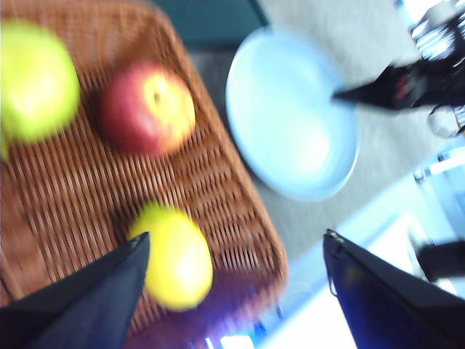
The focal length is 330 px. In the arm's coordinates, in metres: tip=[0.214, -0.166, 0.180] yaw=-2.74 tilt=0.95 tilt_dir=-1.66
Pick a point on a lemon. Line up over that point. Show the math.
Lemon: pixel (179, 269)
Where the gripper would land: (122, 286)
Error right in the image ≈ 0.024 m
Error up in the image ≈ 0.007 m
Image right, in the arm's axes = (cos(yaw), sin(yaw)) = (cos(-2.74), sin(-2.74)) = (-0.920, -0.391)
Image up, in the arm's axes = (-sin(yaw), cos(yaw)) = (0.391, -0.920)
Move = error right * image right + error up * image up = 0.024 * (-0.920, -0.391) + 0.007 * (0.391, -0.920) = (-0.019, -0.016) m
New position = tip + move = (0.214, -0.166) + (-0.019, -0.016) = (0.195, -0.182) m
Distance to move = sqrt((-0.019)^2 + (-0.016)^2) = 0.025 m
Lined up already (within 0.02 m)? 0.025 >= 0.02, so no
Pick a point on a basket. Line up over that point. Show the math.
Basket: pixel (73, 193)
Where the gripper would land: (122, 286)
Error right in the image ≈ -0.049 m
Error up in the image ≈ 0.067 m
Image right, in the arm's axes = (cos(yaw), sin(yaw)) = (cos(-2.74), sin(-2.74)) = (-0.920, -0.391)
Image up, in the arm's axes = (-sin(yaw), cos(yaw)) = (0.391, -0.920)
Move = error right * image right + error up * image up = -0.049 * (-0.920, -0.391) + 0.067 * (0.391, -0.920) = (0.071, -0.042) m
New position = tip + move = (0.214, -0.166) + (0.071, -0.042) = (0.285, -0.208) m
Distance to move = sqrt(0.071^2 + (-0.042)^2) = 0.082 m
Lined up already (within 0.02 m)? 0.082 >= 0.02, so no
